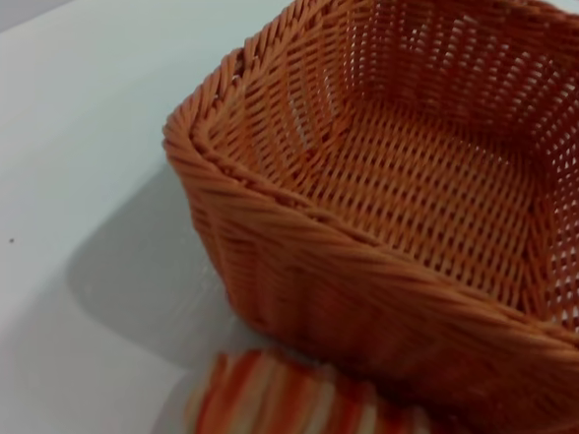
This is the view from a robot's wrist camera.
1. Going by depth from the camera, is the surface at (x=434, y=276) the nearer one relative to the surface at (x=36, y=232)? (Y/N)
Y
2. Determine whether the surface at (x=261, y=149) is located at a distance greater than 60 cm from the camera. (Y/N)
N
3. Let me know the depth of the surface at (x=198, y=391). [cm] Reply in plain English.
That's 21.1 cm.
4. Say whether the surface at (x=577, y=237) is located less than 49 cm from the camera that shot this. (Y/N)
Y
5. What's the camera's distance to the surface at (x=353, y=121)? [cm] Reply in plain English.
Depth: 38.5 cm.
